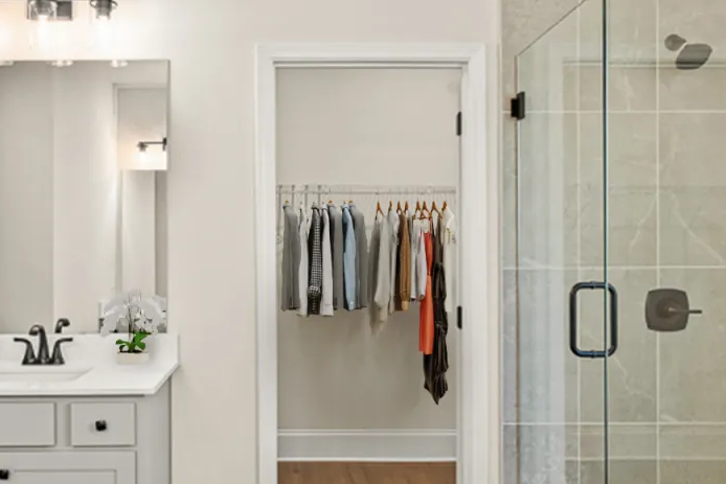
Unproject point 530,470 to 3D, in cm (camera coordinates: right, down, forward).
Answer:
(59, 82, 357)

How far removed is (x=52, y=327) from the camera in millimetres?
3576

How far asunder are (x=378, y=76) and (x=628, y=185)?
3.42 meters

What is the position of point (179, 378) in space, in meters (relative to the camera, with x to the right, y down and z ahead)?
(-0.70, 0.52, 3.64)

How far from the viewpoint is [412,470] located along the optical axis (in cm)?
578

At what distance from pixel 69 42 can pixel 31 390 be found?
4.56ft

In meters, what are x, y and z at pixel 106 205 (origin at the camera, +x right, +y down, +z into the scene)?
(-0.97, -0.14, 3.60)

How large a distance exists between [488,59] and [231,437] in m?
1.73

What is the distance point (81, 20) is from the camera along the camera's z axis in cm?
359

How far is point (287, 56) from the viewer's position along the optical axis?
370 centimetres

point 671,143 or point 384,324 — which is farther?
point 384,324

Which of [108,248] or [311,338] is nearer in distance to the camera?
[108,248]

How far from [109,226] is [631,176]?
192 cm

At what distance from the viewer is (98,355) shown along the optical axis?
3580mm

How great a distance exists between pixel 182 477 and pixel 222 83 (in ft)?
4.90

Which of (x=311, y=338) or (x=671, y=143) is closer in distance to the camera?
(x=671, y=143)

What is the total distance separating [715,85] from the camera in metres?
2.11

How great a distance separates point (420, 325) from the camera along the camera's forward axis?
5.61 m

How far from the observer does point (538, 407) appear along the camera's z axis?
3484mm

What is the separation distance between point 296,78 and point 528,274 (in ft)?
8.97

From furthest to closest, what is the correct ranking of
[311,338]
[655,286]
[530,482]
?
[311,338]
[530,482]
[655,286]

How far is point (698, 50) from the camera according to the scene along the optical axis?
2.18m

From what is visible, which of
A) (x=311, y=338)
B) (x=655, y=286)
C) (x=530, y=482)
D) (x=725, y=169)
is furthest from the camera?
(x=311, y=338)
